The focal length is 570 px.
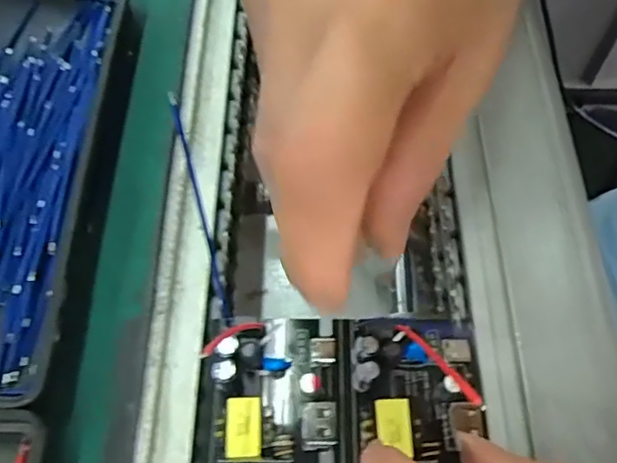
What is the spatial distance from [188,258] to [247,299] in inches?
4.42

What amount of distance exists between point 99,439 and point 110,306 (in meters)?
0.042

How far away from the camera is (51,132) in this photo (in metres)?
0.214

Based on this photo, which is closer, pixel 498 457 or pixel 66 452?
pixel 498 457

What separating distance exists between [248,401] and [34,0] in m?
0.196

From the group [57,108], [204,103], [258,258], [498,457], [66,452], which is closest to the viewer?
[498,457]

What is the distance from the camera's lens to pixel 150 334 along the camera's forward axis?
189 mm

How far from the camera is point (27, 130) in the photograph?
211mm

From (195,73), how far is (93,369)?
0.427 ft

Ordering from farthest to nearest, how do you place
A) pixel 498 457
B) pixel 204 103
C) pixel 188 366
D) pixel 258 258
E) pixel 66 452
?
pixel 258 258, pixel 204 103, pixel 188 366, pixel 66 452, pixel 498 457

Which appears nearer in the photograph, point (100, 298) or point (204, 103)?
point (100, 298)

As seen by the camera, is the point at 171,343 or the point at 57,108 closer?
the point at 171,343

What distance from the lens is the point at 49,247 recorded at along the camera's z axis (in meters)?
0.194

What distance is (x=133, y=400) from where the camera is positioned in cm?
17.9

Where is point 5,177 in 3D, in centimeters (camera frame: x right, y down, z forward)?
(-10.6, -1.9, 20.0)

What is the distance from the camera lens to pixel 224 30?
0.875 ft

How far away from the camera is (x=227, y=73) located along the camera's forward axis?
255mm

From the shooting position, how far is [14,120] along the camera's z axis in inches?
8.38

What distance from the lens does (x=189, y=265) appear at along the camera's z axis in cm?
20.9

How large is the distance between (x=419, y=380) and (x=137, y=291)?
0.101m

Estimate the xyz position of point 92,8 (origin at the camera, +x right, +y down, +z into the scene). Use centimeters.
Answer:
(-9.6, -9.9, 25.6)

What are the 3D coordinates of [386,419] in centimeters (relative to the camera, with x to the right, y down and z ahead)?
(2.4, 5.8, 17.4)
